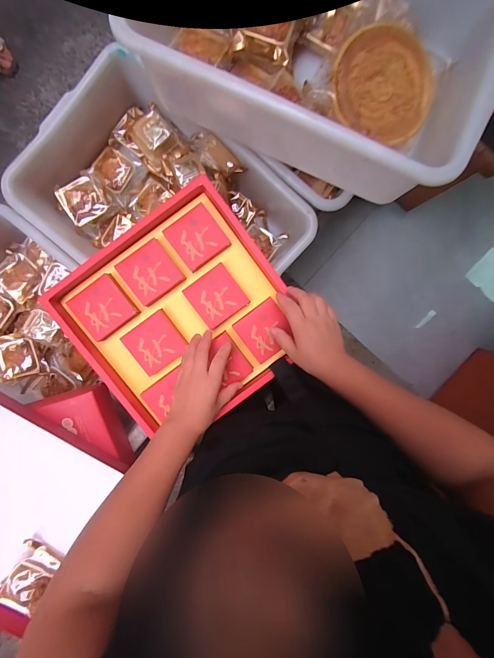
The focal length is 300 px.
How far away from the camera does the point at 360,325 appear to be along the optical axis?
4.202 ft

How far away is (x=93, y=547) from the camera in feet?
1.019

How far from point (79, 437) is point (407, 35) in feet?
2.824

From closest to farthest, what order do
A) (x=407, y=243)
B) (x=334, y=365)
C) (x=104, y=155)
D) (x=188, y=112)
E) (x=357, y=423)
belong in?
(x=357, y=423) < (x=334, y=365) < (x=188, y=112) < (x=104, y=155) < (x=407, y=243)

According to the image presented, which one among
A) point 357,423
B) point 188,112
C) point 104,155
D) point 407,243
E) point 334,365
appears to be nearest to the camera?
point 357,423

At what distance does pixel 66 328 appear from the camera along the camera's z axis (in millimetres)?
497

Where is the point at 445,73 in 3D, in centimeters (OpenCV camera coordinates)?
(35.1, -45.1, 52.3)

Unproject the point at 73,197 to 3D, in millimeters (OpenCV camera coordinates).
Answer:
(-352, -267, 603)

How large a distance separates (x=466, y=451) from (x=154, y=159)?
71.7 centimetres

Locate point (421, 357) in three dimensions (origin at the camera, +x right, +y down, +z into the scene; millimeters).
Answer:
(720, 116, 1221)

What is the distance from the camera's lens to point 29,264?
2.051 feet

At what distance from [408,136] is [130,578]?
69.6 cm

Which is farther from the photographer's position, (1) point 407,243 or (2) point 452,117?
(1) point 407,243

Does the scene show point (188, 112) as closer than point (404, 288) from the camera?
Yes

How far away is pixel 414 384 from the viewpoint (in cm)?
124.2

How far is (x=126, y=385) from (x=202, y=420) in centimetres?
19.5

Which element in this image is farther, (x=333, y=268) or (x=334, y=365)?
(x=333, y=268)

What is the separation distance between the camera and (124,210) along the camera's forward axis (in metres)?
0.647

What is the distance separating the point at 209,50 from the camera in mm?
474

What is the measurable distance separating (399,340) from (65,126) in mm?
1276

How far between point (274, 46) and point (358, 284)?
3.050 ft

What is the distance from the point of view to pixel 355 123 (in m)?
0.497

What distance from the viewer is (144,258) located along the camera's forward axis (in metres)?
0.504
